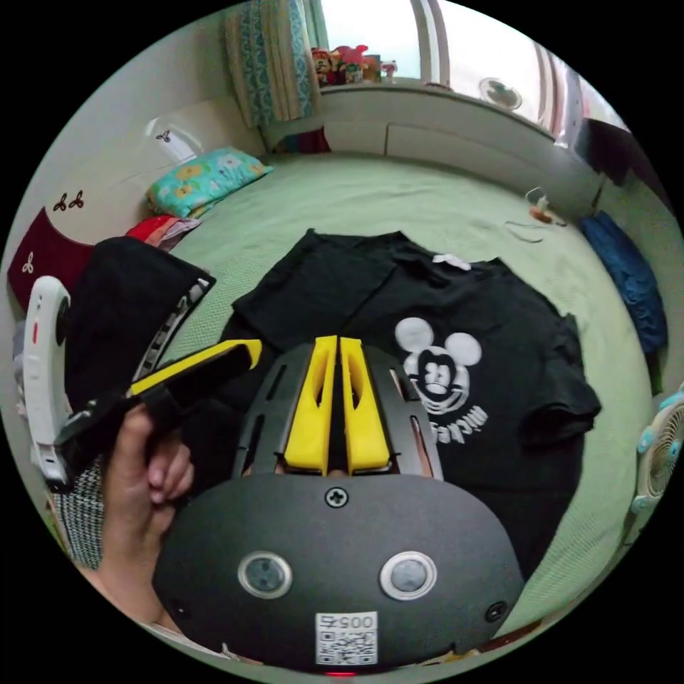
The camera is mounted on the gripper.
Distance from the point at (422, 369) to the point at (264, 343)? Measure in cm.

20.5 centimetres

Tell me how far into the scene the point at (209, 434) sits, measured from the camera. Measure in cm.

19.2 centimetres

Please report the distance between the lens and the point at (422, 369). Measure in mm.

223 millimetres

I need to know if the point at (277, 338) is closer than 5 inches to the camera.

no

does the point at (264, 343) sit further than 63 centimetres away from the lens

no

